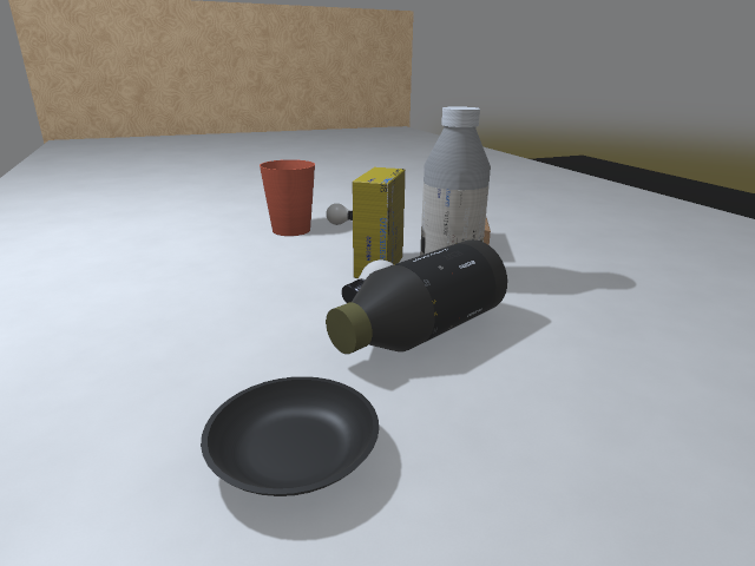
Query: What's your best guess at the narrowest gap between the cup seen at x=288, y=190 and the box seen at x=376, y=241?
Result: 9.4 cm
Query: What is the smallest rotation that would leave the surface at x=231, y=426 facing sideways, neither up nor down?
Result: 47 deg
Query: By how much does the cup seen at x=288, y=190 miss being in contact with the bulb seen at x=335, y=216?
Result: 2.1 cm
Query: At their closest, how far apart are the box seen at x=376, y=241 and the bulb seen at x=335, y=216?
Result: 9.2 cm
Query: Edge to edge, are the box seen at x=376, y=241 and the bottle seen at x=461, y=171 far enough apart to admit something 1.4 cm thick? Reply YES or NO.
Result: YES
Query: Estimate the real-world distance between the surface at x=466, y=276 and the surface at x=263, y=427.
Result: 16.7 cm
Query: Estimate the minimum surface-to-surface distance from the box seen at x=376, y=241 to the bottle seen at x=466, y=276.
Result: 5.6 cm
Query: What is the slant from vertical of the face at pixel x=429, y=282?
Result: 50 deg
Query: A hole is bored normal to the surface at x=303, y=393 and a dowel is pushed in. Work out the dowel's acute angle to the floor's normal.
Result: 46 deg
